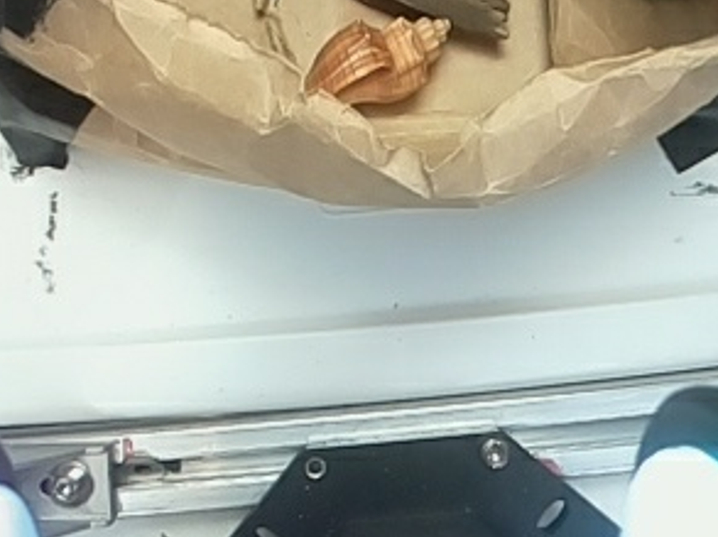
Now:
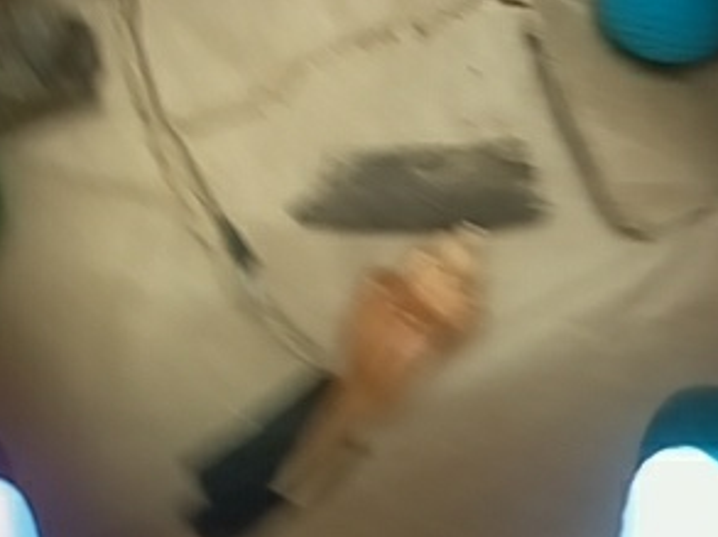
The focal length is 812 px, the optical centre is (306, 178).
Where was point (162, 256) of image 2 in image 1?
out of view
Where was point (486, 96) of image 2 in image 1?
out of view
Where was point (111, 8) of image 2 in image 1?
out of view
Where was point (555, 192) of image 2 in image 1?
[520, 37]
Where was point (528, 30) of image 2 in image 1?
out of view
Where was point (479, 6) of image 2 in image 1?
out of view
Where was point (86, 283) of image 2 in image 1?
out of view
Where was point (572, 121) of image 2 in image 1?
out of view
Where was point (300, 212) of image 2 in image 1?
out of view
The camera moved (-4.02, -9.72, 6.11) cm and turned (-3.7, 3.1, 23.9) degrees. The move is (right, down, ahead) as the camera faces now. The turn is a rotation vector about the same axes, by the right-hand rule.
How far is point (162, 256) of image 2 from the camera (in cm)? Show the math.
Same point in image 1: out of view, so can't triangulate
Depth ≈ 22.8 cm
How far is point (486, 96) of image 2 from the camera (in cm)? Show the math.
Same point in image 1: out of view, so can't triangulate
Depth ≈ 23.3 cm
